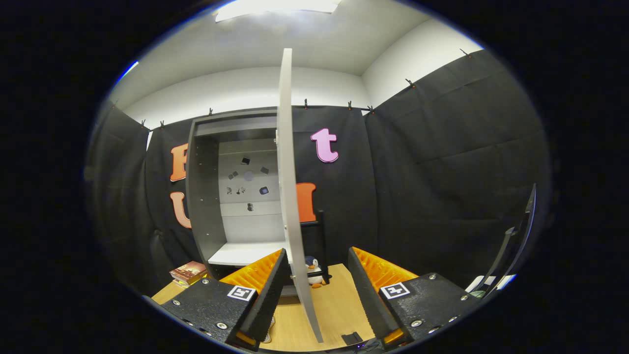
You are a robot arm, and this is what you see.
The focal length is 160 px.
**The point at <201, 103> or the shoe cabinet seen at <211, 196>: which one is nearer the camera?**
the shoe cabinet seen at <211, 196>

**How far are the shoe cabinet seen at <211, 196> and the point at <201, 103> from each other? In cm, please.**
approx. 123.7 cm

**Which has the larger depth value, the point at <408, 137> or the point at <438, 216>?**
the point at <408, 137>

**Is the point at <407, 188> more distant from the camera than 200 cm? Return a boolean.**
false

